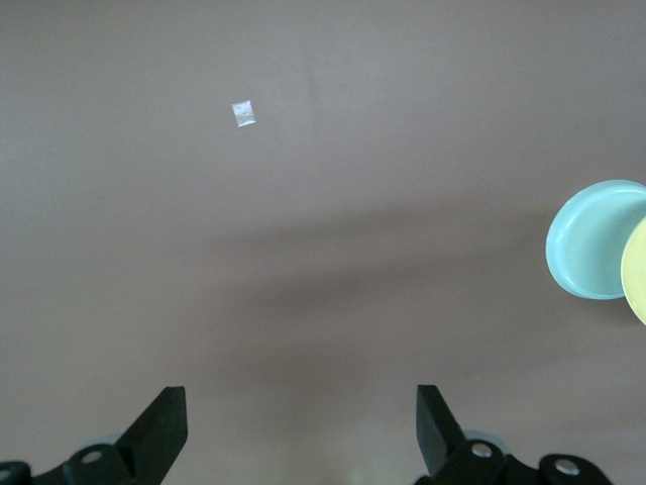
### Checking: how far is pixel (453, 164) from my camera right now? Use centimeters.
54.5 centimeters.

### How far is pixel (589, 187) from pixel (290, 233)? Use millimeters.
433 millimeters.

